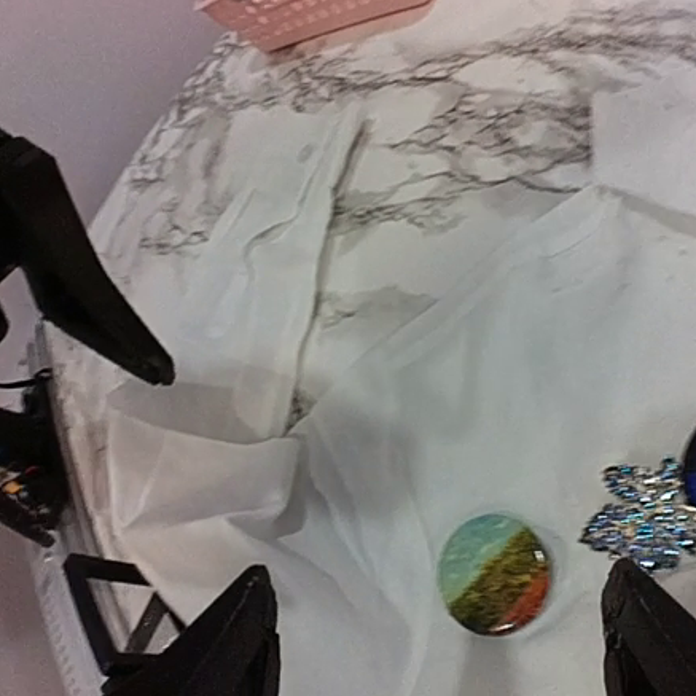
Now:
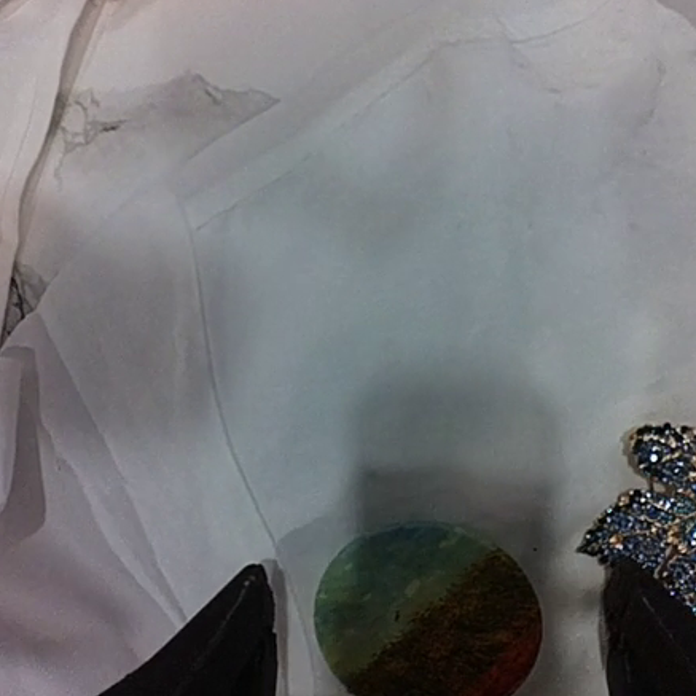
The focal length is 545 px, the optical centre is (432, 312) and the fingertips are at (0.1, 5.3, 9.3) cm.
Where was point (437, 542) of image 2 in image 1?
[497, 524]
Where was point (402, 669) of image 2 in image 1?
[476, 598]
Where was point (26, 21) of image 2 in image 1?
[291, 247]
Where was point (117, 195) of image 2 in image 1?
[353, 354]
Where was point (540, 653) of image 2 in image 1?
[548, 592]
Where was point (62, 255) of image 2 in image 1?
[324, 387]
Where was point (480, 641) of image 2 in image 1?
[515, 580]
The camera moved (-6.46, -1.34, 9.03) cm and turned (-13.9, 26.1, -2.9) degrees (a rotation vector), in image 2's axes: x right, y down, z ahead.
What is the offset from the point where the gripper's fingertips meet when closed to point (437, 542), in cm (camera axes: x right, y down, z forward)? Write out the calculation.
Match in image 1: (497, 524)
Lens distortion: large, but it mostly cancels out here
Corrected for the turn = (497, 524) rotated by (13.9, -26.1, 2.9) degrees = (236, 384)
Shift in x = 236 − 437 = -201 px
Pixels from centre = 236 − 432 = -196 px
Depth = (focal length × move right − pixels from centre × move ahead) / shift = (545 × (-6.46) − (-196) × 9.03) / (-201) = (-3520.7 − (-1769.88)) / (-201) = -1750.82 / (-201) = 8.7 cm
Right of the camera ≈ 0.1 cm
Down from the camera ≈ 3.9 cm
Offset = (right, down, depth) − fingertips = (0.1, 3.9, 8.7) − (0.1, 5.3, 9.3) = (0.0, -1.4, -0.6) cm
Is that point where the fingertips would close? maybe
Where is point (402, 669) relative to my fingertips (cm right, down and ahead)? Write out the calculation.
Match in image 1: (476, 598)
Lens distortion: large, but it mostly cancels out here
Corrected for the turn = (476, 598) rotated by (13.9, -26.1, 2.9) degrees = (213, 454)
Shift in y = 454 − 669 = -215 px
Pixels from centre = 454 − 312 = 142 px
Depth = (focal length × move down − pixels from centre × move ahead) / shift = (545 × (-1.34) − 142 × 9.03) / (-215) = (-730.3 − 1282.26) / (-215) = -2012.56 / (-215) = 9.4 cm
Right of the camera ≈ -0.6 cm
Down from the camera ≈ 7.2 cm
Offset = (right, down, depth) − fingertips = (-0.6, 7.2, 9.4) − (0.1, 5.3, 9.3) = (-0.7, 1.9, 0.1) cm
Is that point where the fingertips would close? maybe
